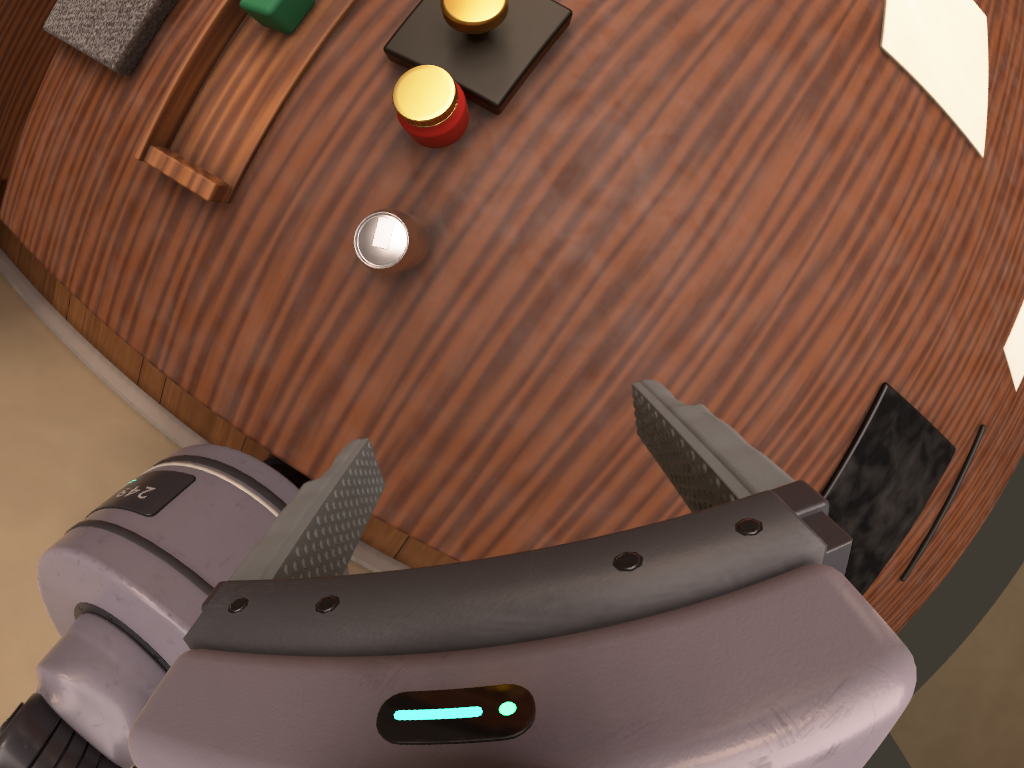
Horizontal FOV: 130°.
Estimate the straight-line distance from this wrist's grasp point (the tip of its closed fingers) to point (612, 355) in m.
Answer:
0.277

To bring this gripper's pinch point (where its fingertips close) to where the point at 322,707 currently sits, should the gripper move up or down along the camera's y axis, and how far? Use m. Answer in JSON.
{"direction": "down", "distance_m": 0.019}

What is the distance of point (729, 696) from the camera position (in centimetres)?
3.6

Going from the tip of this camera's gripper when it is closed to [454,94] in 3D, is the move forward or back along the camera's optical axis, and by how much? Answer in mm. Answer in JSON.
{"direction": "forward", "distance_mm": 111}

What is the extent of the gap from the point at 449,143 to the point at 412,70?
0.285 ft

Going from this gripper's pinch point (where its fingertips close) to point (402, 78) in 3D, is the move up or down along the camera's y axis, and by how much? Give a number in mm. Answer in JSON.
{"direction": "up", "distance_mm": 261}

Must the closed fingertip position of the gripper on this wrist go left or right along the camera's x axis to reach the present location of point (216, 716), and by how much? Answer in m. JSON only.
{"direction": "left", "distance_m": 0.037}

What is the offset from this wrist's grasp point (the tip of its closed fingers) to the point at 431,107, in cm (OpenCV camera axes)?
(-5.8, -23.5, 11.3)

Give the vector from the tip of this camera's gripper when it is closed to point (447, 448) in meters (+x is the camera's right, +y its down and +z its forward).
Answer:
(-0.064, 0.045, 0.278)

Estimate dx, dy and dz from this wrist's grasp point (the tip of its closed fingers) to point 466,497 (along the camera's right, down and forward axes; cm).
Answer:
(-4.6, 10.1, 29.5)

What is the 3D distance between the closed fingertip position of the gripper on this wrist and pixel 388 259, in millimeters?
213

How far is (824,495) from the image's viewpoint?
1.578ft

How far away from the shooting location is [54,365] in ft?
3.354

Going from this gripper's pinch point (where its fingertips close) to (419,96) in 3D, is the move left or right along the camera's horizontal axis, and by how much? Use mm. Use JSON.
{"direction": "left", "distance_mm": 68}

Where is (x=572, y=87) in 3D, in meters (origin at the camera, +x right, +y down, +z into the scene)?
(0.058, -0.282, 0.362)

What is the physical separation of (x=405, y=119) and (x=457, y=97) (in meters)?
0.045

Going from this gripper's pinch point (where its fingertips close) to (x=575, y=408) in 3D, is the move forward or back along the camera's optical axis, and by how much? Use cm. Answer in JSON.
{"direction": "forward", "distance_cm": 26.7}

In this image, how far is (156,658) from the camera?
267 millimetres

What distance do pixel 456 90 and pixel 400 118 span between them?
2.24 inches

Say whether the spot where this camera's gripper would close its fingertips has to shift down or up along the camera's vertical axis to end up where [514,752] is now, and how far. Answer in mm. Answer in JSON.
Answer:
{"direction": "down", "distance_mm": 16}
